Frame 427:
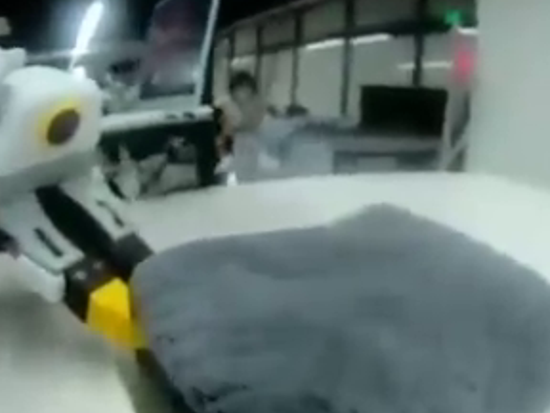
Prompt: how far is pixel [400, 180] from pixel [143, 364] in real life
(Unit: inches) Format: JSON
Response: {"estimate_in": 28}

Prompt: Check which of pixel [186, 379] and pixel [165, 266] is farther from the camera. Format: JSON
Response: {"estimate": "pixel [165, 266]"}

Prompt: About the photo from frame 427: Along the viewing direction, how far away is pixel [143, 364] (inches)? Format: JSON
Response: {"estimate_in": 8}

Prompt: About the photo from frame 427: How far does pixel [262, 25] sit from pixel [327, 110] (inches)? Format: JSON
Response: {"estimate_in": 74}

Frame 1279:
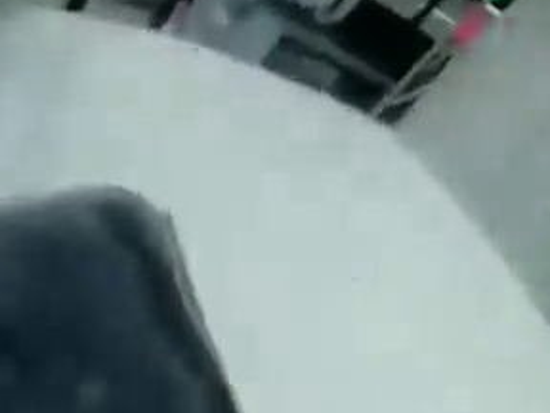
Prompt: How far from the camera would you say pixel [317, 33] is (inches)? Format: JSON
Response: {"estimate_in": 86}

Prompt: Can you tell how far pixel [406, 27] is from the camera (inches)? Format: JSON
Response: {"estimate_in": 121}

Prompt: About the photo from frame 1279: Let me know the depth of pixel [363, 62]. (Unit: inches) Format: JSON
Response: {"estimate_in": 97}

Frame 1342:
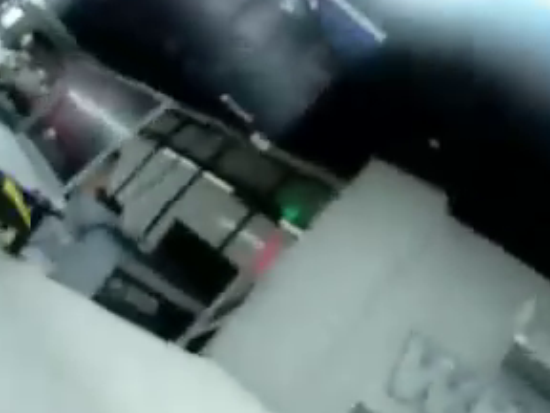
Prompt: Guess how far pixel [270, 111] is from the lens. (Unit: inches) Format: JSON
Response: {"estimate_in": 29}

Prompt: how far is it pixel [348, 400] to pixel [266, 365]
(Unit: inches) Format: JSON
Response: {"estimate_in": 28}

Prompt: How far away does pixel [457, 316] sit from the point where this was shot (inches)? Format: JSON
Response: {"estimate_in": 114}

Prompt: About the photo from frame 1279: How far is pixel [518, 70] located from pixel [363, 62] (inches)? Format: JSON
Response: {"estimate_in": 44}

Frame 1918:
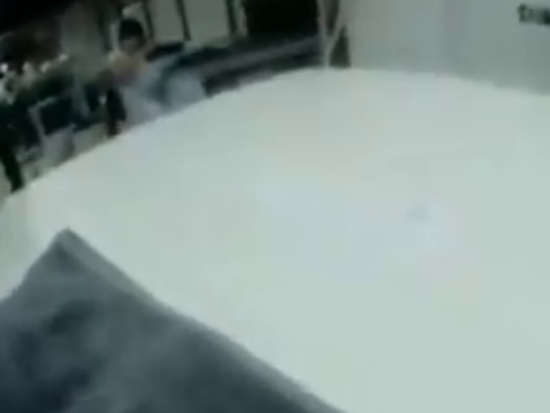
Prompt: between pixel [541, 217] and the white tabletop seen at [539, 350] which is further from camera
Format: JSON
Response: {"estimate": "pixel [541, 217]"}

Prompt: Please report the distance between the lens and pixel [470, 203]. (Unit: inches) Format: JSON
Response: {"estimate_in": 12}

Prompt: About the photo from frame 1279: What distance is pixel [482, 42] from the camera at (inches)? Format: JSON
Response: {"estimate_in": 101}

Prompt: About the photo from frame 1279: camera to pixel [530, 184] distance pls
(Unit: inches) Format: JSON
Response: {"estimate_in": 91}

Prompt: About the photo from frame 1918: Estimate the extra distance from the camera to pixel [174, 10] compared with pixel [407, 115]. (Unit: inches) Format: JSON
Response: {"estimate_in": 170}

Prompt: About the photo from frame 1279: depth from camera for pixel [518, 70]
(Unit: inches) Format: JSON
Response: {"estimate_in": 95}

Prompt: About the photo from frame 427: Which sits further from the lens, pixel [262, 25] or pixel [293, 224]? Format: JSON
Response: {"estimate": "pixel [262, 25]"}

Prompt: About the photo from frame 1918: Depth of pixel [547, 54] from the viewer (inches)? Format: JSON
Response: {"estimate_in": 79}

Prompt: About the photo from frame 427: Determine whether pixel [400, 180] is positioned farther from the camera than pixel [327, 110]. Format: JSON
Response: {"estimate": false}

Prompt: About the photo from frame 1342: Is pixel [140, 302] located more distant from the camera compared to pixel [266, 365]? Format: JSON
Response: {"estimate": false}

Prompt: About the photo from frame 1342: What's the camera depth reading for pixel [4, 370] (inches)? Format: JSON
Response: {"estimate_in": 12}

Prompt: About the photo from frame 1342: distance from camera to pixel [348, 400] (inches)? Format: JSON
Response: {"estimate_in": 108}

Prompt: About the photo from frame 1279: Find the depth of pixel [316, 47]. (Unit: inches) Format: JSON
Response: {"estimate_in": 88}

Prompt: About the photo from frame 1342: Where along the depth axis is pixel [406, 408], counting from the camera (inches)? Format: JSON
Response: {"estimate_in": 102}

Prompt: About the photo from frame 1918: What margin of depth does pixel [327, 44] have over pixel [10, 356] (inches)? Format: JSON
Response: {"estimate_in": 105}

